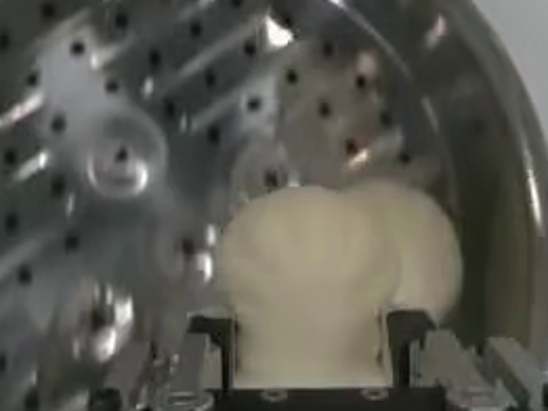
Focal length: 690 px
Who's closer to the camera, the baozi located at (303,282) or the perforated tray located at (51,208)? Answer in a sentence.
In the depth comparison of the baozi located at (303,282) and the perforated tray located at (51,208), the closer one is the baozi.
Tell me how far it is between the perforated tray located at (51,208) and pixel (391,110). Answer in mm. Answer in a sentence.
distance from the perforated tray located at (51,208) to pixel (391,110) is roughly 170mm
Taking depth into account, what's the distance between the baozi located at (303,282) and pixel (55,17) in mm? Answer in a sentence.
The baozi located at (303,282) and pixel (55,17) are 176mm apart.
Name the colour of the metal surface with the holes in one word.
Silver
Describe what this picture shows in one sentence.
A close-up view shows pale, rounded, bun-like items between dark gripper jaws, over a shiny metal surface dotted with small holes.
